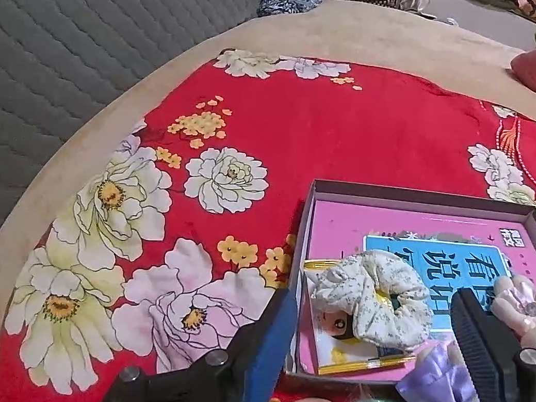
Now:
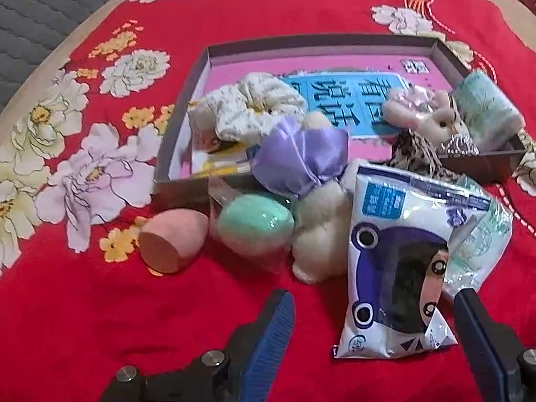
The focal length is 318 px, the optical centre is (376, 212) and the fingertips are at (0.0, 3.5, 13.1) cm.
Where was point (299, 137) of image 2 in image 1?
[451, 374]
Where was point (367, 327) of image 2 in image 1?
out of view
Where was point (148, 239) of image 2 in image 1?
out of view
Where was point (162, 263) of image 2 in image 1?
out of view
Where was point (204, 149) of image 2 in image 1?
[327, 330]
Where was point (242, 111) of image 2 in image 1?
[379, 310]
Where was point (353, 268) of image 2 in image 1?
out of view
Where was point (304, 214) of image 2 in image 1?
out of view
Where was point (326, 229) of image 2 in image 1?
out of view
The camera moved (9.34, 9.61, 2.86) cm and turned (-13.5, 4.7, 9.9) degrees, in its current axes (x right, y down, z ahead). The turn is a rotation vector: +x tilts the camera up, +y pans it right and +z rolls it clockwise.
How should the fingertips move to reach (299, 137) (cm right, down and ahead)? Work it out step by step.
In image 1: (451, 374)
Lens distortion: too large to triangulate
Depth ≈ 18.2 cm
Right of the camera ≈ -4.6 cm
Down from the camera ≈ -4.5 cm
From the fingertips = (right, down, depth) − fingertips = (-4.6, -4.5, 18.2) − (0.0, 3.5, 13.1) = (-4.6, -8.0, 5.1) cm
Between the fingers? no
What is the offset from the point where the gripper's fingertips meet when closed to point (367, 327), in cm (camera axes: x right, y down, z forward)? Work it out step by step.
In image 1: out of view, so can't triangulate
Depth ≈ 17.0 cm
Right of the camera ≈ -0.5 cm
Down from the camera ≈ 6.5 cm
From the fingertips = (right, down, depth) − fingertips = (-0.5, 6.5, 17.0) − (0.0, 3.5, 13.1) = (-0.5, 3.0, 3.9) cm
Between the fingers? no
